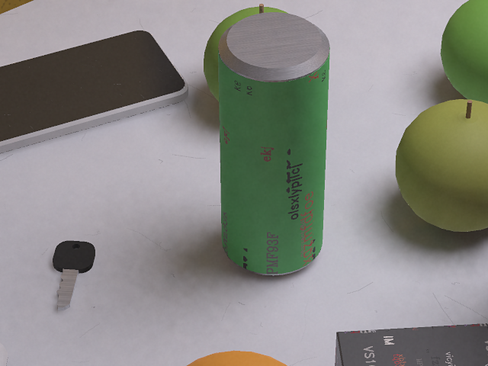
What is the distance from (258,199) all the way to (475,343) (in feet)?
0.419

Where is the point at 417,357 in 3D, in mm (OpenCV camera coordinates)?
(81, 81, 746)

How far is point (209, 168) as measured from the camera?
2.932 ft

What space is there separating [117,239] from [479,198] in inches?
7.56

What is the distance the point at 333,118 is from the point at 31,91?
0.176 metres

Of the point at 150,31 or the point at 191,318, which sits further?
the point at 150,31

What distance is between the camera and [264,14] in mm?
774

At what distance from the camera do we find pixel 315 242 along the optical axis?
82.5 cm

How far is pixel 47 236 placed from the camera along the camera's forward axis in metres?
0.853

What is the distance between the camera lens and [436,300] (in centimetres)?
81.6

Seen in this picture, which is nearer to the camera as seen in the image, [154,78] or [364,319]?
[364,319]

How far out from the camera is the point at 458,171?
2.657 feet

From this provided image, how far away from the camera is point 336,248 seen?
845mm

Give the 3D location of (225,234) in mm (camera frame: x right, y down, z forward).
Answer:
(-10, 27, 827)

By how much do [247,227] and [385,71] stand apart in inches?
7.73

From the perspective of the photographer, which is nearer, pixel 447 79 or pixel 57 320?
pixel 57 320

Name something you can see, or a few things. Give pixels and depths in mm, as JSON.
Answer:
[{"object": "can", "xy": [273, 141], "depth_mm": 765}]

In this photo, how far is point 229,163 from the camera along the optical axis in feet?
2.587
